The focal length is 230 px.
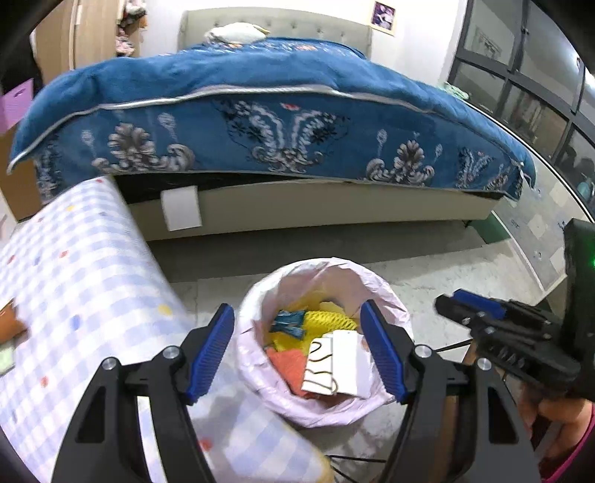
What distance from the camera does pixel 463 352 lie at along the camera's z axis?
1.929 ft

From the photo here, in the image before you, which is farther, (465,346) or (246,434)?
(465,346)

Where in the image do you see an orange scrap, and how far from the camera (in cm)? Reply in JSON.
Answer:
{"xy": [288, 365], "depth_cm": 34.4}

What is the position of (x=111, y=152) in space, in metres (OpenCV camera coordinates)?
(-0.354, -0.188, 0.298)

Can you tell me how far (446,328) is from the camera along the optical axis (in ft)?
2.086

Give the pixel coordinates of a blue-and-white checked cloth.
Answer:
[74, 282]

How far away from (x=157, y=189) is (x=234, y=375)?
0.414m

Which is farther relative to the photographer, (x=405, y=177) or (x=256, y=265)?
(x=256, y=265)

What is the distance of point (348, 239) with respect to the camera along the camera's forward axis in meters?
0.826

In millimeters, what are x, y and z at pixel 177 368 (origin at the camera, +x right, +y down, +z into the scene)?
(-43, 42, 67)

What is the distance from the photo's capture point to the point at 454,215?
787 mm

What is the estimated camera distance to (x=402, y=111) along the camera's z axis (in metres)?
0.369

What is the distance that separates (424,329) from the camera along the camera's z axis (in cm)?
62.7

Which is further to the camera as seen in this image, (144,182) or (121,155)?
(144,182)

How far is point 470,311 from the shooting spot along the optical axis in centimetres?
13.5

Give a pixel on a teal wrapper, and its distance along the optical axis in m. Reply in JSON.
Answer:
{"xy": [288, 320], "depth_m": 0.395}

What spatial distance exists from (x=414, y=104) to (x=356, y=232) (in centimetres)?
54.9

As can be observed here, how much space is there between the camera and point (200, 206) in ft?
1.583

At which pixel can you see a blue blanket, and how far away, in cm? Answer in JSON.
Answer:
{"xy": [260, 123], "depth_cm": 34.9}

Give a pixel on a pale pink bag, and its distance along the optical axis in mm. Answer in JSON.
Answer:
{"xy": [260, 293], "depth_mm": 334}

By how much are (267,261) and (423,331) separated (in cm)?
55.4

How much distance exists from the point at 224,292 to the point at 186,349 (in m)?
0.575
